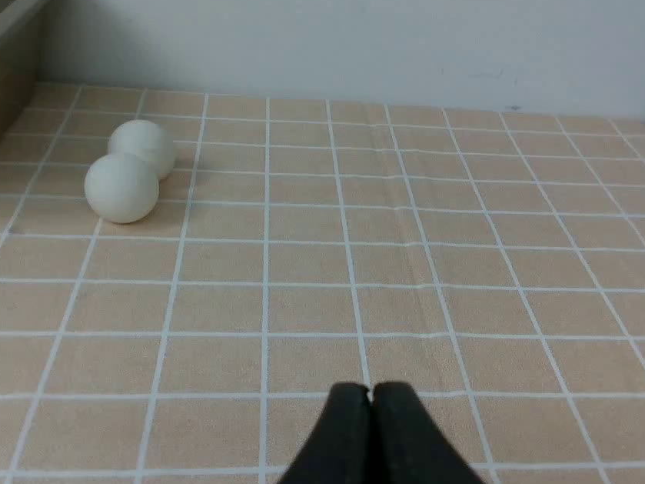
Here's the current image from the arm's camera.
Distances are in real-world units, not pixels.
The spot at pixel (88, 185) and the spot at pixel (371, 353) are 7.4 inches apart.
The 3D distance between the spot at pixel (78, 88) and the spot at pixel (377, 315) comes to 13.0 inches.
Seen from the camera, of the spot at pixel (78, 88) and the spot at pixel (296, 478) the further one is the spot at pixel (78, 88).
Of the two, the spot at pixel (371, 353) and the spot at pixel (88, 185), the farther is the spot at pixel (88, 185).
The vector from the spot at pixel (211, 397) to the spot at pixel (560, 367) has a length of 6.7 inches.
